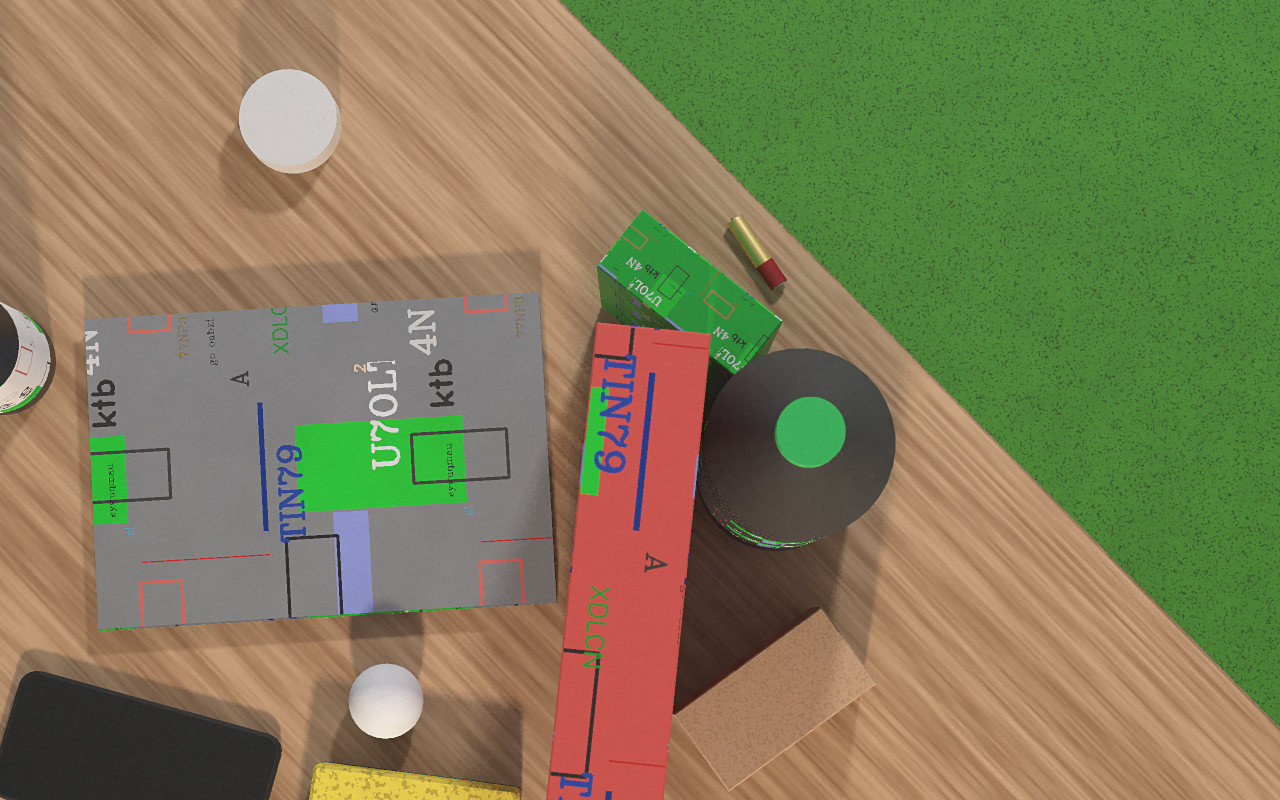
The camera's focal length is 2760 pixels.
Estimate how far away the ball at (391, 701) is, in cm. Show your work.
Real span ≈ 3.9 cm
Edge pixels: (349, 701), (423, 701)
Span in pixels = 423 − 349 = 74 px
Distance = focal length × real span / span in pixels = 2760 × 3.9 / 74 = 145.5 cm
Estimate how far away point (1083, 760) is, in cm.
149.4
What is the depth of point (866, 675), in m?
1.405
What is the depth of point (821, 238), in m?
2.311
